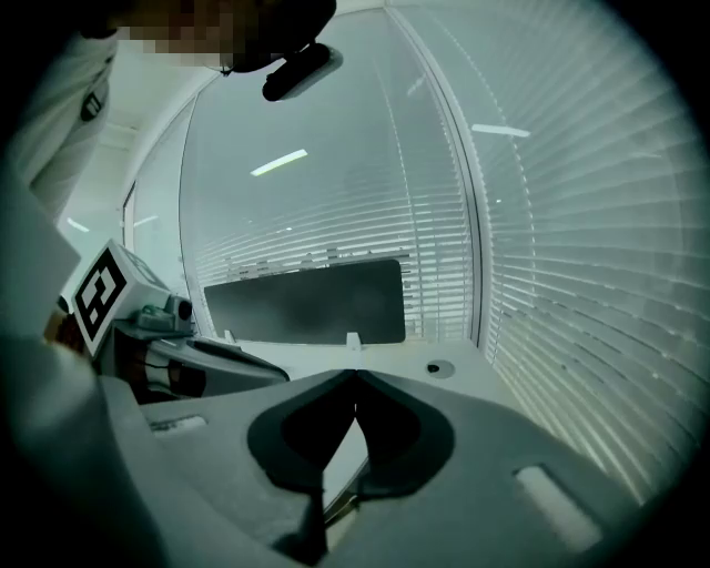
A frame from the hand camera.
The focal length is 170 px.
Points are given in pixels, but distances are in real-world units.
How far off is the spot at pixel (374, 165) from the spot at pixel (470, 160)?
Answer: Approx. 26.1 centimetres
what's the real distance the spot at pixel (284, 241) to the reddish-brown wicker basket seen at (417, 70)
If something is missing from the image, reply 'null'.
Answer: null
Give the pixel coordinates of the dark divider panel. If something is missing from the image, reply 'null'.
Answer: (305, 303)
